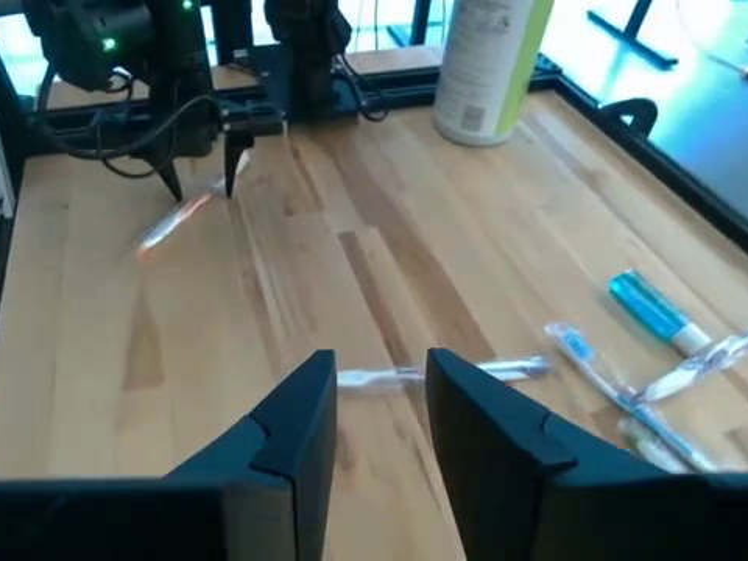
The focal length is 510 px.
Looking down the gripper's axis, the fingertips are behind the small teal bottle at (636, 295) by 33cm.
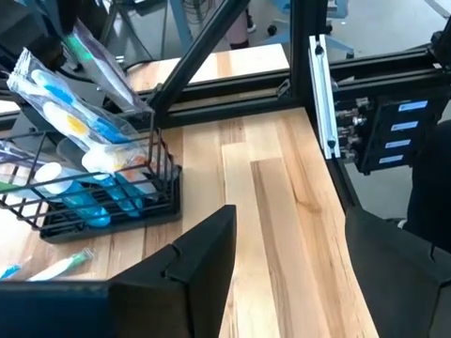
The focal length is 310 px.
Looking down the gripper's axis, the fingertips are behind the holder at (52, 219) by 19cm.
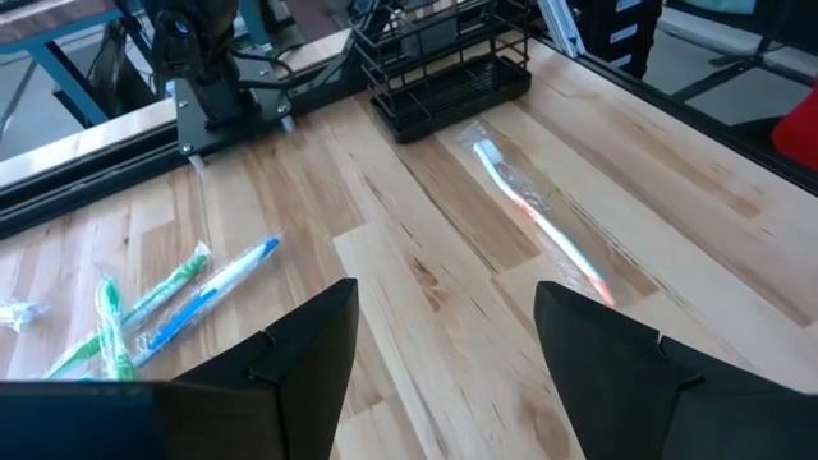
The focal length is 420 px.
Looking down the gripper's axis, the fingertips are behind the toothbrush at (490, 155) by 28cm.
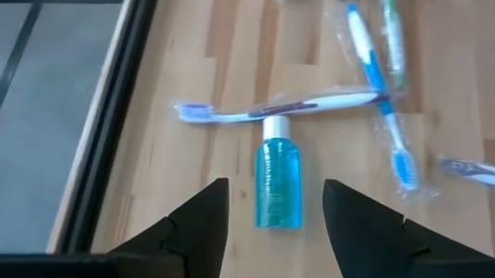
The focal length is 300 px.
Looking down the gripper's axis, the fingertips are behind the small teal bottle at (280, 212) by 10cm.
